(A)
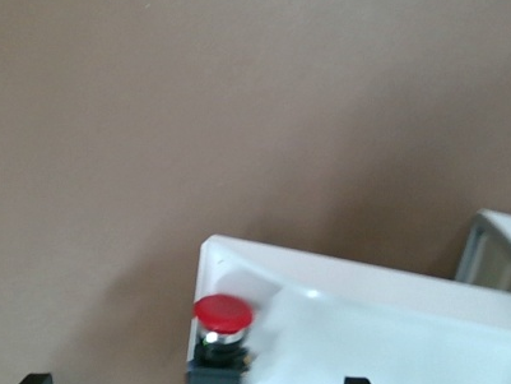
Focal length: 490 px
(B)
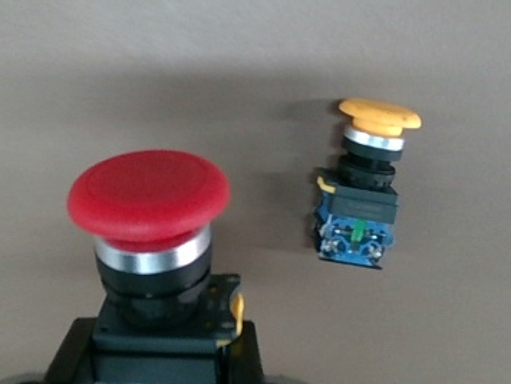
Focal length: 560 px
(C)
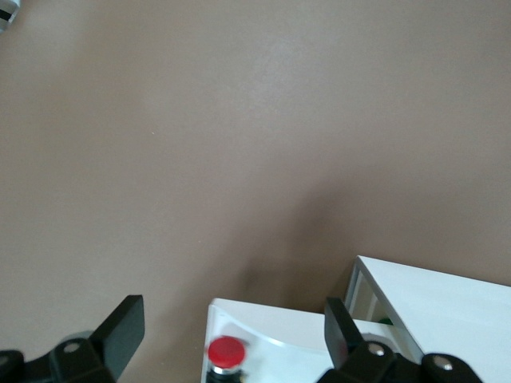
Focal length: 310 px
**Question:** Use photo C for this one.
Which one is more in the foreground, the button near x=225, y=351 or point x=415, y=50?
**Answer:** The button near x=225, y=351.

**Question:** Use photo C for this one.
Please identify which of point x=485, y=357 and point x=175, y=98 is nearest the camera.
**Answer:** Point x=485, y=357.

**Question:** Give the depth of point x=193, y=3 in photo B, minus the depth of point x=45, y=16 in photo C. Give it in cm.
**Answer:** -13.2 centimeters.

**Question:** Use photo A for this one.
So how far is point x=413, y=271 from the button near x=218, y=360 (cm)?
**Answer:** 22.1 centimeters.

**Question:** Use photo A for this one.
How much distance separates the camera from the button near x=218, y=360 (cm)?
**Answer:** 31.2 centimeters.

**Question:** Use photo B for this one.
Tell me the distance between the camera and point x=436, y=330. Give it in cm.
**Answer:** 33.0 centimeters.

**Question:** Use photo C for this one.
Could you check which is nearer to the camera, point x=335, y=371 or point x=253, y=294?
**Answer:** Point x=335, y=371.

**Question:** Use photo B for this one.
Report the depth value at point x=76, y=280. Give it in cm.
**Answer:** 30.6 centimeters.

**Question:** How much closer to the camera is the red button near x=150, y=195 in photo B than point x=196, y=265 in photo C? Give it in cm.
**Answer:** 32.7 centimeters.

